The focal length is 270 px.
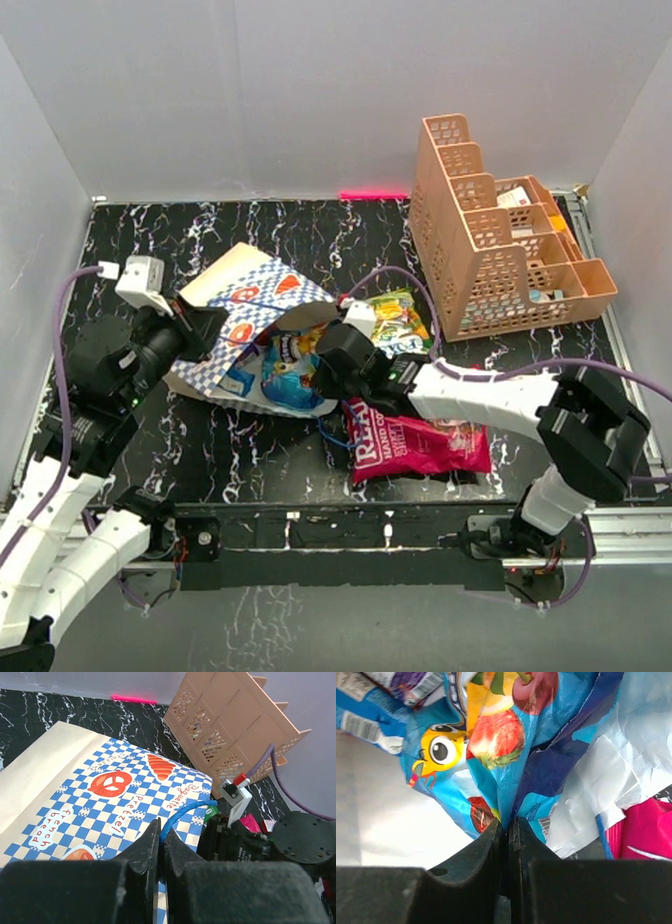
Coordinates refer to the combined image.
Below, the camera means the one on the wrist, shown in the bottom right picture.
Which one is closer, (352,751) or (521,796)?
(521,796)

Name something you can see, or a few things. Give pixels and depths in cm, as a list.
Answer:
- crumpled blue fruit-printed snack packet (502, 748): 13.0 cm

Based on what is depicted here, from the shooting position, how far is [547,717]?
13.1 centimetres

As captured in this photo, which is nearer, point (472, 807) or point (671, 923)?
point (671, 923)

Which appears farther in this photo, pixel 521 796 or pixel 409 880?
pixel 521 796

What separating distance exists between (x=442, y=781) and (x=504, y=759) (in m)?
0.053

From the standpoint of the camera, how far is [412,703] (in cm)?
24.3

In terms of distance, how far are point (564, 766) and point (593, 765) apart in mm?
46

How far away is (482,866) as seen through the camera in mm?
79

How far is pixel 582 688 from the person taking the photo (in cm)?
12.8

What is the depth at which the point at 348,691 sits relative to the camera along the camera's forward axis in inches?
9.03

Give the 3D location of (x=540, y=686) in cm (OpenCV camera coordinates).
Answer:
(1.8, -5.4, 12.6)

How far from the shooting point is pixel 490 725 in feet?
0.436

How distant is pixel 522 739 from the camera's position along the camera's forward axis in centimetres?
12.8

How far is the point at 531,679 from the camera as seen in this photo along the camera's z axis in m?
0.126

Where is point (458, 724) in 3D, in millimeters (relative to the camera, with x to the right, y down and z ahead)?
(-28, -46, 167)

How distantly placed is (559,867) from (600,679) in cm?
12.3
